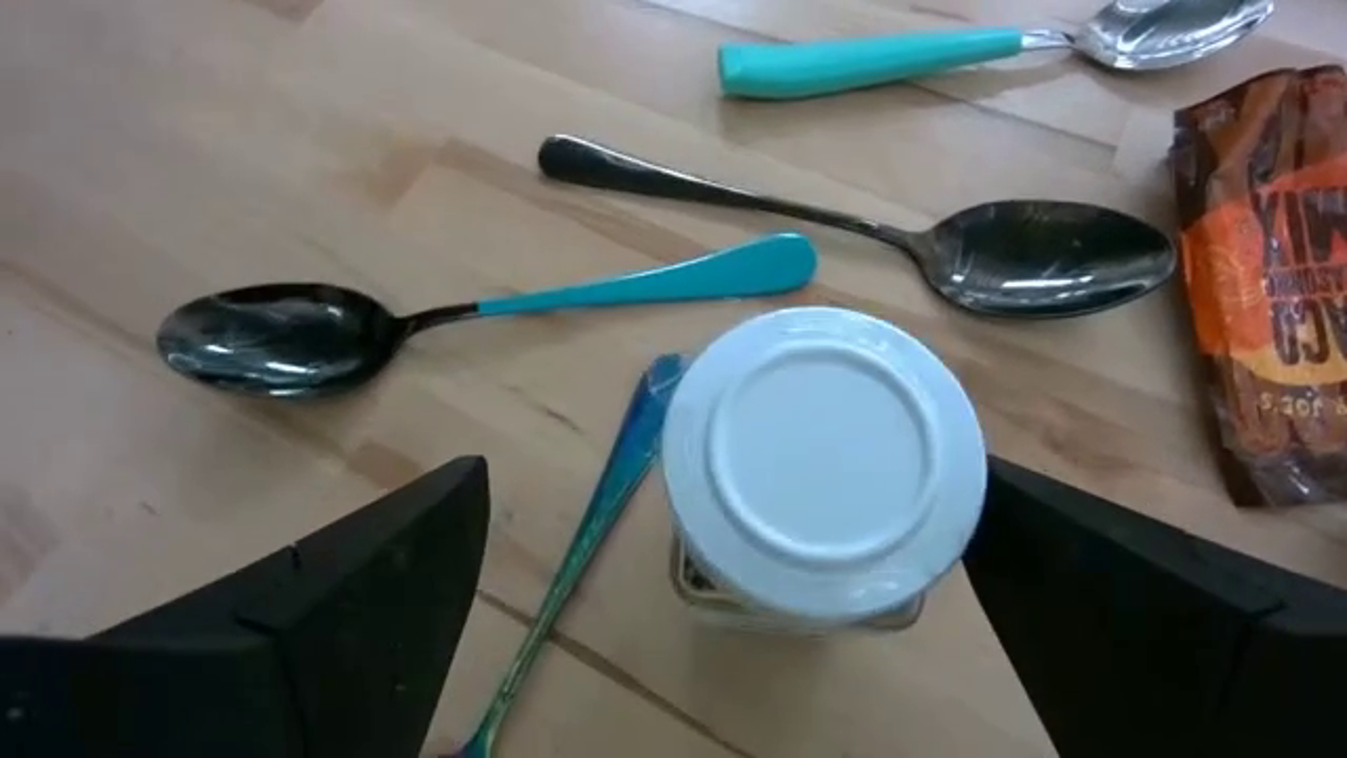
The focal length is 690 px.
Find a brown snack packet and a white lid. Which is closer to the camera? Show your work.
Brown snack packet: at (1274, 274), depth: about 19.7 cm
White lid: at (828, 468), depth: about 9.2 cm
Comparison: 9.2 < 19.7
Answer: white lid
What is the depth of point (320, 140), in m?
0.263
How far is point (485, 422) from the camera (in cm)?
21.4
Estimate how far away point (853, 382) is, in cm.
9.7
